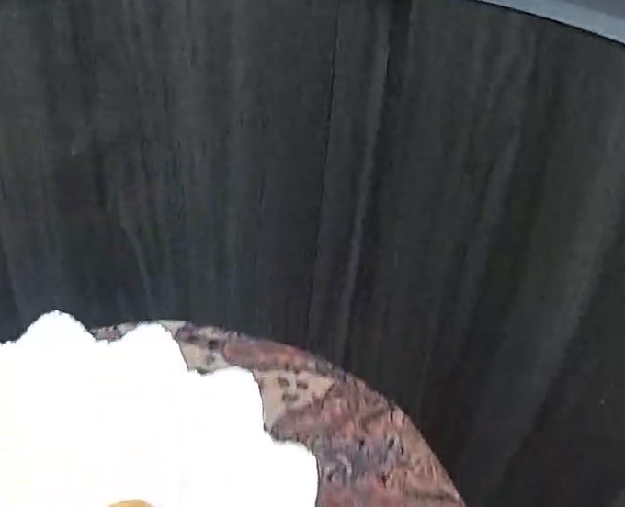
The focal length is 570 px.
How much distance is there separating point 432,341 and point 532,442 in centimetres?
13.4

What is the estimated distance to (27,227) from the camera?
42.4cm

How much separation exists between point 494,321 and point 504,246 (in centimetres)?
5.7

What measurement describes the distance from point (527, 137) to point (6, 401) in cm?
36.1

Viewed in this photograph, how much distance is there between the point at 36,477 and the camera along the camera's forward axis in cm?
27.2

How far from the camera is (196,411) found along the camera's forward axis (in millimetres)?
287

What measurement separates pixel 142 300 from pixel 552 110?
38.1 cm

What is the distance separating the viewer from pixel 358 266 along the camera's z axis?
58.5cm

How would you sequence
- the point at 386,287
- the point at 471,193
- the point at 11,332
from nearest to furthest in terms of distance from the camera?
the point at 471,193 → the point at 11,332 → the point at 386,287

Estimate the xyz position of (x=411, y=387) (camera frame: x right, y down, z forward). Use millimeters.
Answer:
(93, 120, 513)

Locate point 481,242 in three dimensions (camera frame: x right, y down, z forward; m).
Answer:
(0.123, -0.012, 0.406)

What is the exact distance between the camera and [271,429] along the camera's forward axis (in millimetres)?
344

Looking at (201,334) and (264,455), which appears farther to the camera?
(201,334)

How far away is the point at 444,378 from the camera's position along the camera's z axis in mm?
463

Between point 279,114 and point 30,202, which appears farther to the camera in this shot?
point 279,114

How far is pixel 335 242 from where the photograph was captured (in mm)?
571

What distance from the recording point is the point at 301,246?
55.7 centimetres

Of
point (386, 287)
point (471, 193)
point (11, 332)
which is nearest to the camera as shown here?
point (471, 193)

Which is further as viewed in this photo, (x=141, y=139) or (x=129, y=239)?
(x=129, y=239)

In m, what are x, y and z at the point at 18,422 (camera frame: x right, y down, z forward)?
(-0.170, 0.092, 0.286)

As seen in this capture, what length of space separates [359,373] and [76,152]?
0.368 metres

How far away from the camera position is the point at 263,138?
48.4cm

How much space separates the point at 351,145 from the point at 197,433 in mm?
325
